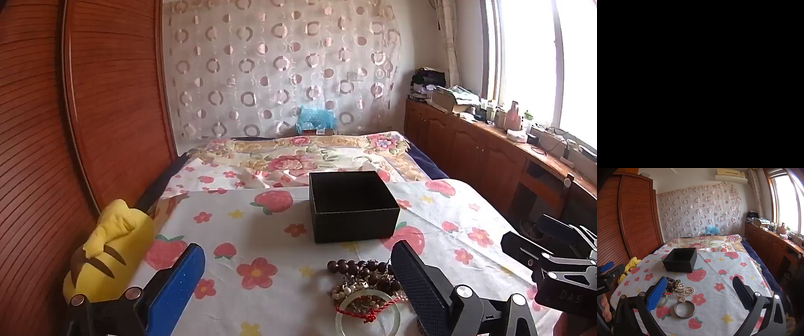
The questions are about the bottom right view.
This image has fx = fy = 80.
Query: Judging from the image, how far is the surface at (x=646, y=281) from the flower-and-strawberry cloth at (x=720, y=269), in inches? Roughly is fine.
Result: Around 13 inches.
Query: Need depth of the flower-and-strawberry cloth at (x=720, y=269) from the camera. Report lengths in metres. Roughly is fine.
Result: Around 0.32 metres.
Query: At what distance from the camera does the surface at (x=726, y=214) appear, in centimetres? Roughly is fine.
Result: Around 183 centimetres.
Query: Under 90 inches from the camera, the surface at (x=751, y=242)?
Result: Yes.
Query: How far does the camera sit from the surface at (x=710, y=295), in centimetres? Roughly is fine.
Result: Around 22 centimetres.
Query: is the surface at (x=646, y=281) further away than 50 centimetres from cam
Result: No.
